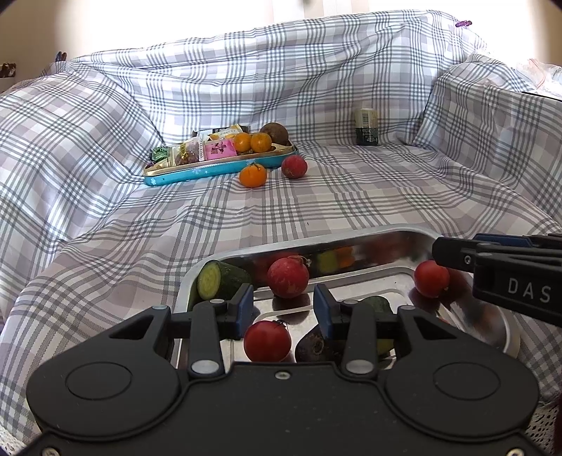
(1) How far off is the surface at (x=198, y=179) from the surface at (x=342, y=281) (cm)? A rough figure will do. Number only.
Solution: 33
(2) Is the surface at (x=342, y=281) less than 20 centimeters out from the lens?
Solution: no
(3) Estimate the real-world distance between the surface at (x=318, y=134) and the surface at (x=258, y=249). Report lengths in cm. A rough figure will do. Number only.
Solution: 48
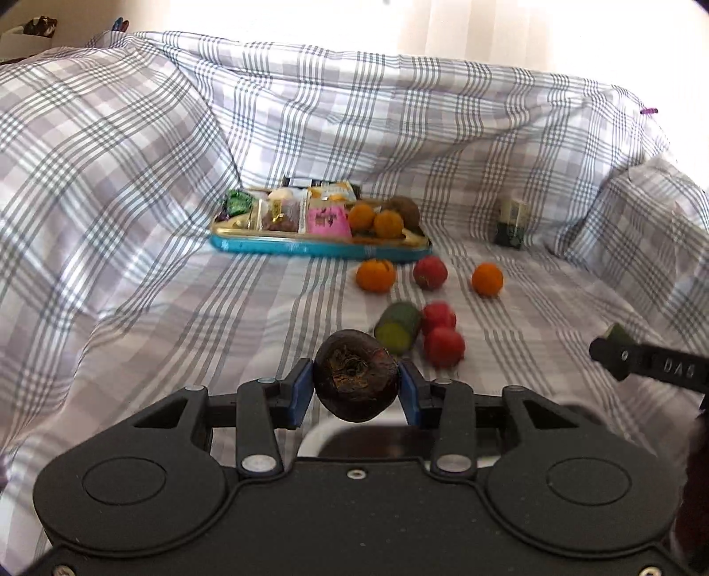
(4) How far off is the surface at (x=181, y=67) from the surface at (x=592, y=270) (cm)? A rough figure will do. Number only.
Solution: 87
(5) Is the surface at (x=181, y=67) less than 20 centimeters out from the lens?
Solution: no
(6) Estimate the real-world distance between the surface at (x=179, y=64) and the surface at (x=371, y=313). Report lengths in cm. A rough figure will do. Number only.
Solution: 58
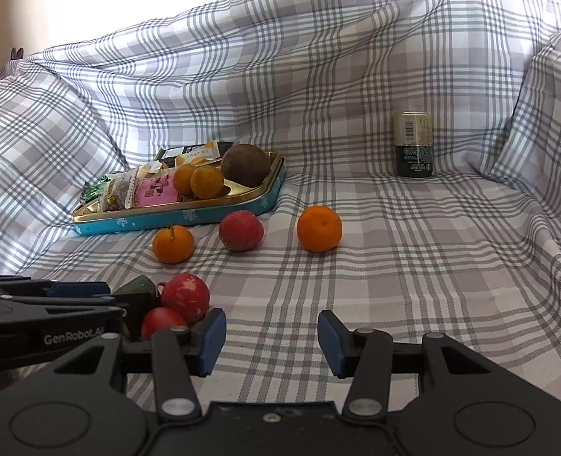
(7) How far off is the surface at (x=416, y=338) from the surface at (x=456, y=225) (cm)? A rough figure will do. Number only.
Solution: 16
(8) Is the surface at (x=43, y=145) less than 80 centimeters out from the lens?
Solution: yes
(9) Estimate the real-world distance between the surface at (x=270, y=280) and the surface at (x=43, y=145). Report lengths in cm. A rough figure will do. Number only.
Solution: 47
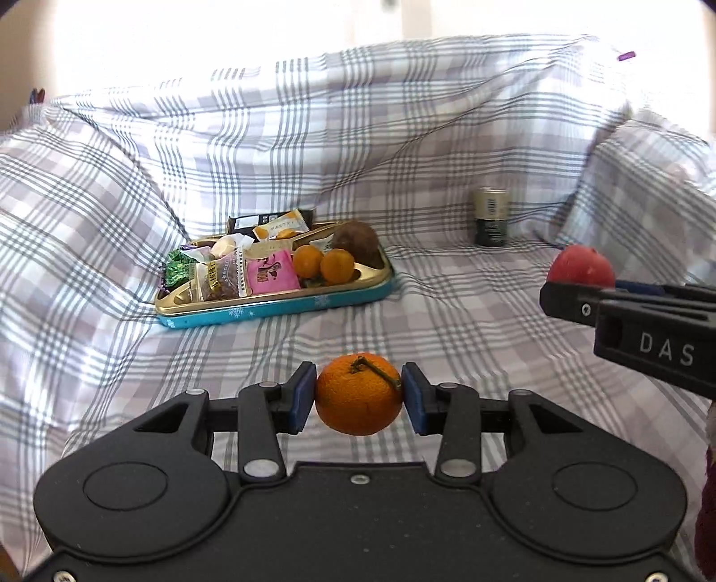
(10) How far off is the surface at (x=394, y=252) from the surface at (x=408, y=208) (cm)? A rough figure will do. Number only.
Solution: 10
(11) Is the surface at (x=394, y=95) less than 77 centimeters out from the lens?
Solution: yes
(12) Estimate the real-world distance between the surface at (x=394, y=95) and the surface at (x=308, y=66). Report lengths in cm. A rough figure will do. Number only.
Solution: 14
